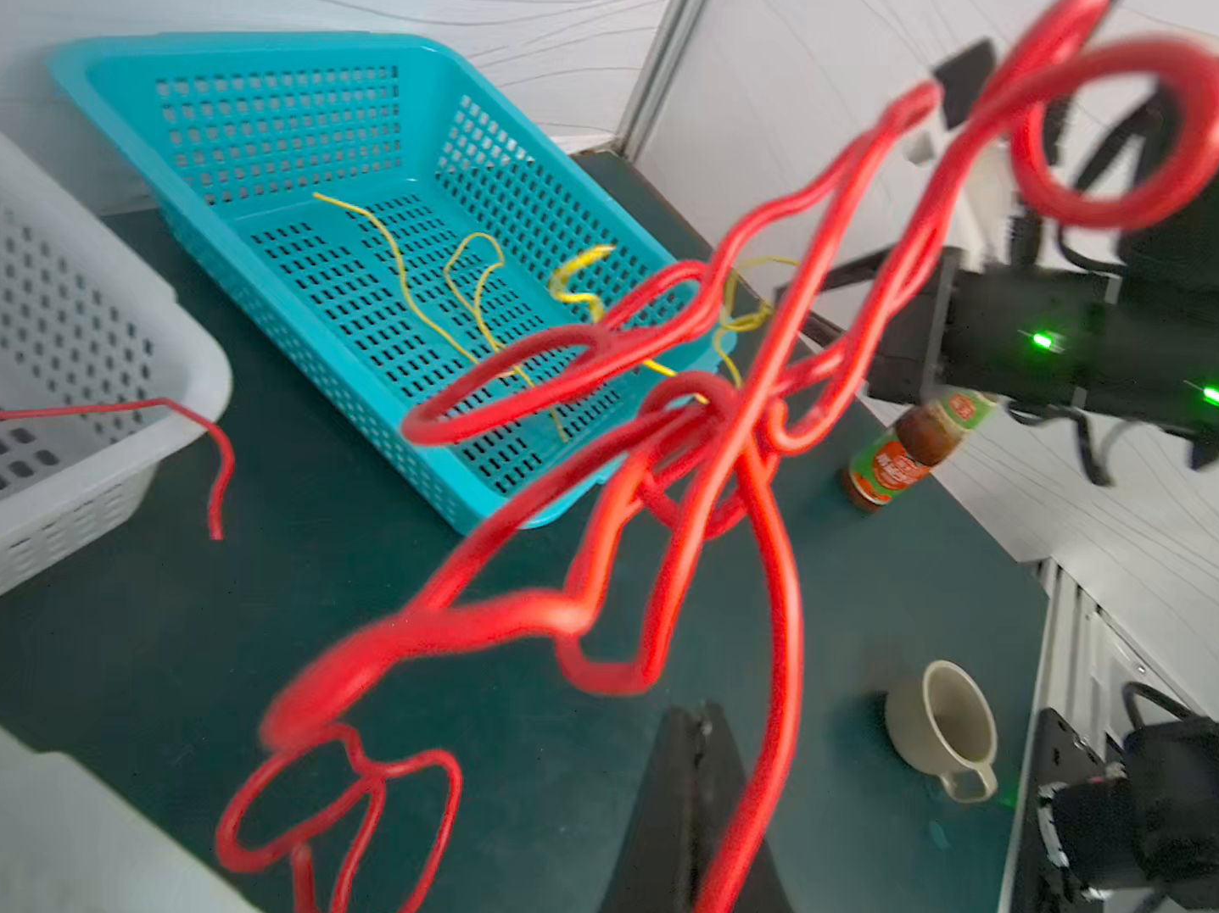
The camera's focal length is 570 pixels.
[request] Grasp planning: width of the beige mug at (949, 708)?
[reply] 7.3 cm
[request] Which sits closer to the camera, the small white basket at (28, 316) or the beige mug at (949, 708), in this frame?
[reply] the small white basket
